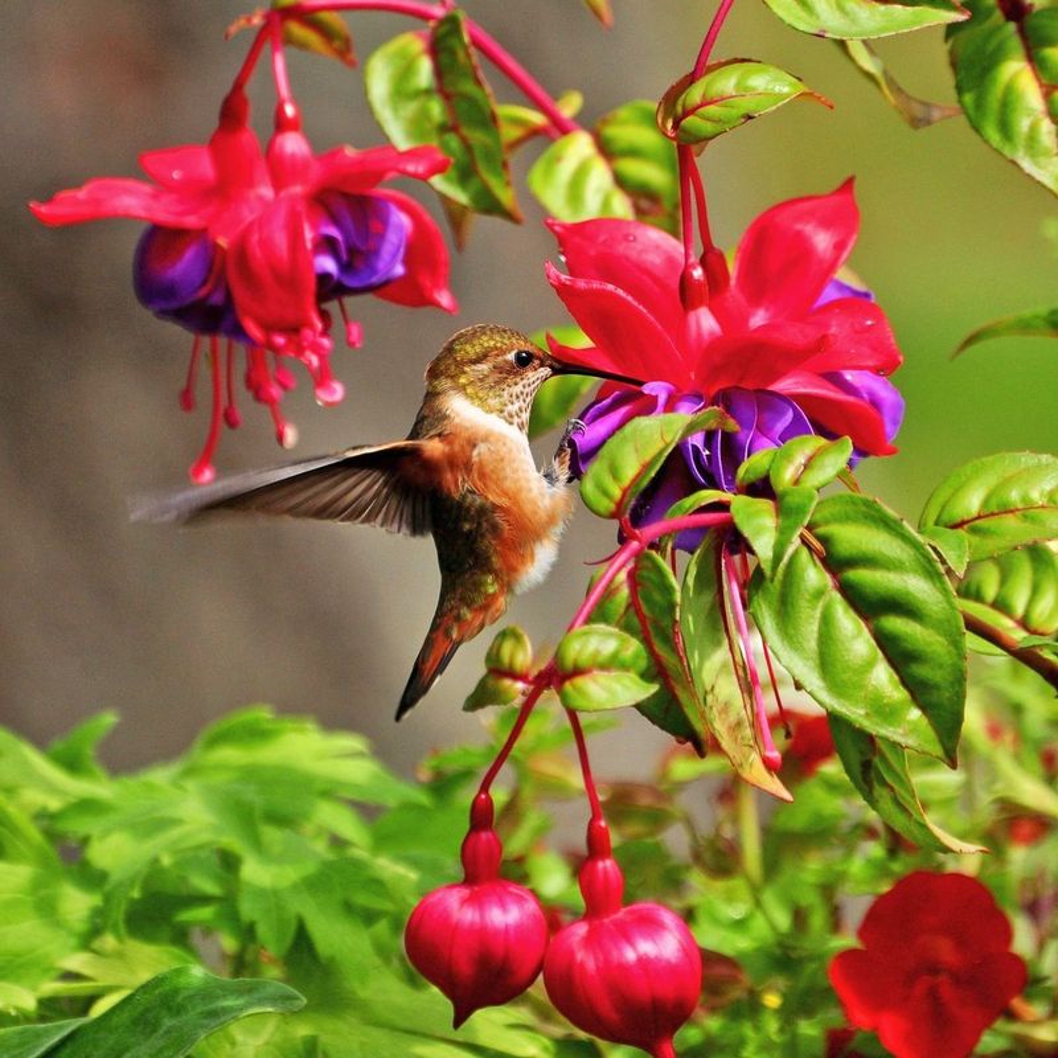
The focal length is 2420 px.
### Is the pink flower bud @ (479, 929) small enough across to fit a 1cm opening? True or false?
False

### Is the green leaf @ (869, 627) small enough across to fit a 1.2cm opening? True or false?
False

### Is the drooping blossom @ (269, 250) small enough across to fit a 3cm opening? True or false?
False

